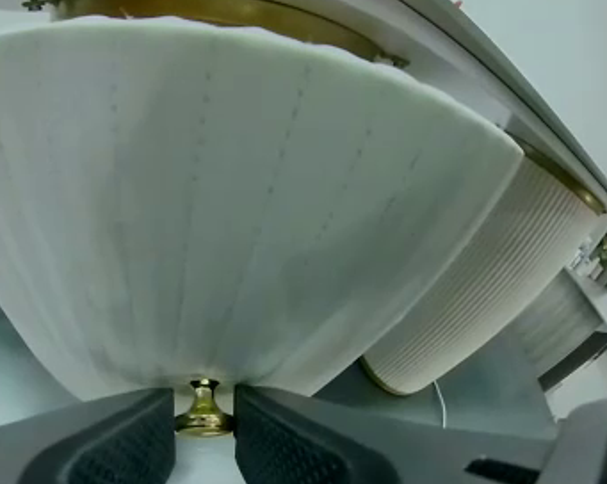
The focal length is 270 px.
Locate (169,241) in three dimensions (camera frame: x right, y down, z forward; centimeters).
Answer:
(-3.8, -0.1, 7.1)

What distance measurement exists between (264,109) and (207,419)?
11.4 cm

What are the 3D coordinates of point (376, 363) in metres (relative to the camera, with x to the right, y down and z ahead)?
(0.228, 0.349, 0.785)

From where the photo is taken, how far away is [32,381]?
391 millimetres

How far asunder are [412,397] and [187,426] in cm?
95.7

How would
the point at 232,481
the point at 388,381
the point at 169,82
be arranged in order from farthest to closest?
the point at 388,381
the point at 232,481
the point at 169,82

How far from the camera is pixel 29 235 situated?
0.190 ft

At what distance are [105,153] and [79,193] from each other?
0.050 feet

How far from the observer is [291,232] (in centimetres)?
8.0

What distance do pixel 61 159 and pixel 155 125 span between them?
0.096ft

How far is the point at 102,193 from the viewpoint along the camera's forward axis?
59 millimetres

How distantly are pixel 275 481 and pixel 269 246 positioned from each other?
0.275 ft

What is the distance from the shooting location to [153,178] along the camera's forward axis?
0.061m

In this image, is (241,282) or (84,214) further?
(241,282)

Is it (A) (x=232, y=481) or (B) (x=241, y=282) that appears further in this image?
(A) (x=232, y=481)

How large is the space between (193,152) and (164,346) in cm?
7.3

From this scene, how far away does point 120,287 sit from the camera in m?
0.075

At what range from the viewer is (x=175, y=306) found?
0.273 ft

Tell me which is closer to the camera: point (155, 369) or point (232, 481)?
point (155, 369)

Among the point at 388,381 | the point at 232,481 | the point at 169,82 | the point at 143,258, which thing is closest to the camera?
the point at 169,82

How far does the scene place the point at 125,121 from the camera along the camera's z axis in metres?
0.052

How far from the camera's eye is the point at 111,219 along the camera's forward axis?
63 mm

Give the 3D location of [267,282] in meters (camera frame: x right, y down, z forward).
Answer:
(-0.011, 0.013, 0.087)
